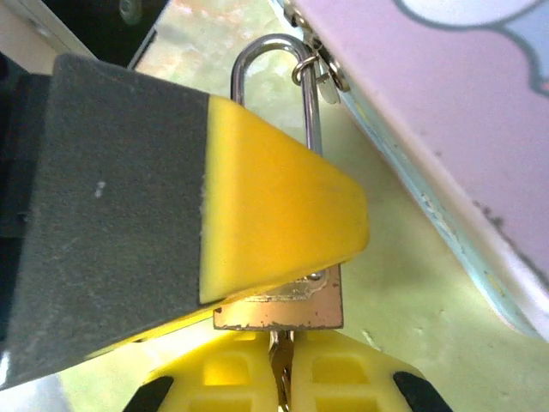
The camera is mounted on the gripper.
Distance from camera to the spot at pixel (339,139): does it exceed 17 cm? No.
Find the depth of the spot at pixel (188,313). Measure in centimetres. 5.0 cm.
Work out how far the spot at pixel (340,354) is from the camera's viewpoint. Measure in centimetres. 7.1 cm.
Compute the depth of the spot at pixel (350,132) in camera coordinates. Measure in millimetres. 129 mm.
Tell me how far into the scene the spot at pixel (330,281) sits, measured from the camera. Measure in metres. 0.072 m.
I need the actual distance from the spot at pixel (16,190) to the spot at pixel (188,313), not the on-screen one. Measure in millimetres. 43 mm.
